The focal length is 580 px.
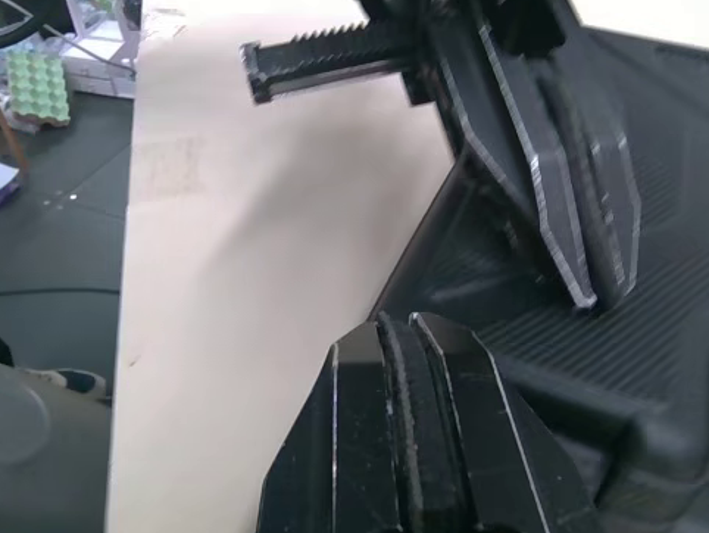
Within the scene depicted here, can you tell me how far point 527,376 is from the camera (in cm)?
10.4

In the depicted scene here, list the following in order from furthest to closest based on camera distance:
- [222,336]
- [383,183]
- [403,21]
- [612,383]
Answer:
[383,183]
[222,336]
[403,21]
[612,383]

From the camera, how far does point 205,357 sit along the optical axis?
0.588ft

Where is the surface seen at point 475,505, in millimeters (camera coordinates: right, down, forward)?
(12, 24, 57)

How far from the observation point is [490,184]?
117 millimetres

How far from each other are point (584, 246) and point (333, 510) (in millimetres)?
75

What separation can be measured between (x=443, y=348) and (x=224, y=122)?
22.5 cm

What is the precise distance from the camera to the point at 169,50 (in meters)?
0.331

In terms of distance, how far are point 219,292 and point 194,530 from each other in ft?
0.262

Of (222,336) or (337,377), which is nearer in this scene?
(337,377)

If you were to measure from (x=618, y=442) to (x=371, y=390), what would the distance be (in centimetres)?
5.5

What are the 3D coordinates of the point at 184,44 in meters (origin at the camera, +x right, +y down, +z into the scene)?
(-0.098, -0.127, 0.335)

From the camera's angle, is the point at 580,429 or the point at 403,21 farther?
the point at 403,21

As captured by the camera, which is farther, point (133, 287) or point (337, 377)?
point (133, 287)

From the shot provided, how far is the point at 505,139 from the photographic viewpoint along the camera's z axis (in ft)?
0.369

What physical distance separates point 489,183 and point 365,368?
0.058 m

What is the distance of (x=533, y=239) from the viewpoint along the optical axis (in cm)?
11.2

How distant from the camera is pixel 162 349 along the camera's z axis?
18.1 centimetres

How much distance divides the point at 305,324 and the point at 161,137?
5.23 inches

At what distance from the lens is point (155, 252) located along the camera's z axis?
0.213m

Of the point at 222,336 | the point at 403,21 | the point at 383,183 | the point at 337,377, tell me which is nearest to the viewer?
the point at 337,377

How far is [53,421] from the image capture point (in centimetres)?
32.2

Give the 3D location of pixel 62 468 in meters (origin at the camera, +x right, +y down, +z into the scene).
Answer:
(-0.159, 0.110, 0.316)
